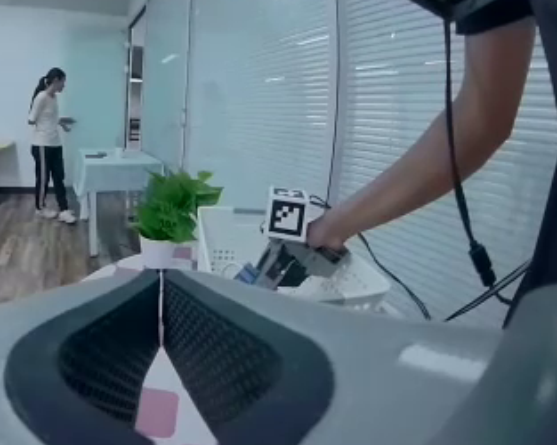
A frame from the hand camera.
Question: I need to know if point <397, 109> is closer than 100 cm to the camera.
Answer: Yep.

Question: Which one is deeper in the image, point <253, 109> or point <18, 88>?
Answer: point <18, 88>

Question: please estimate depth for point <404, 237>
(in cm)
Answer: 76.9

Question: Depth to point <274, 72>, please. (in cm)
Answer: 97.1

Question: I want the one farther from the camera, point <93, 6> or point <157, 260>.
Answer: point <93, 6>

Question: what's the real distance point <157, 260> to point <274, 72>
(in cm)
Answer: 81.5

